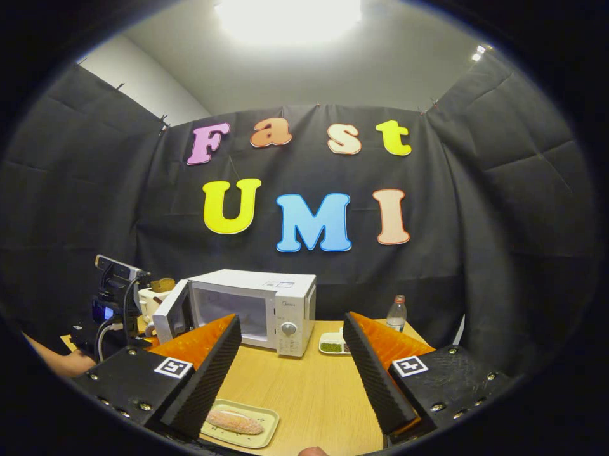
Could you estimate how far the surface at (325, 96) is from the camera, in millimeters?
2106
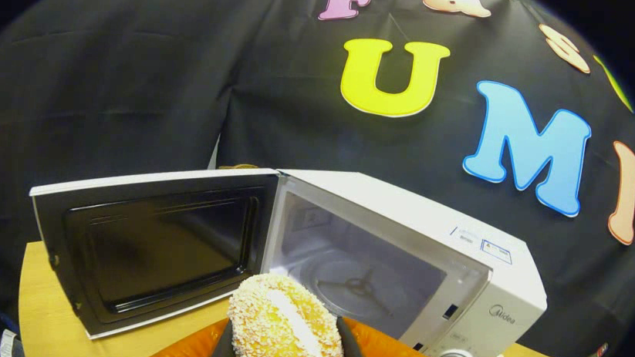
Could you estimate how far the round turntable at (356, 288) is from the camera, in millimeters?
387
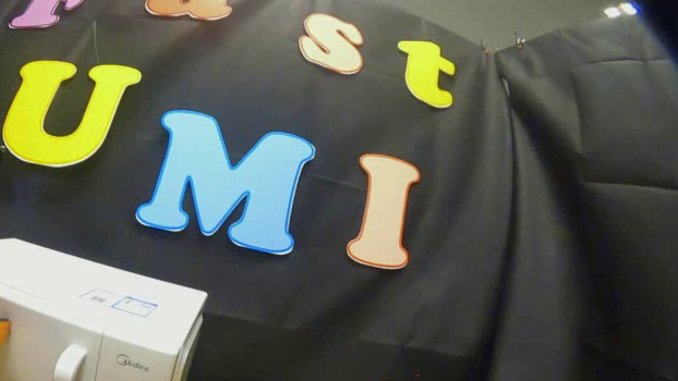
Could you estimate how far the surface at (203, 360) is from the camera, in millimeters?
608
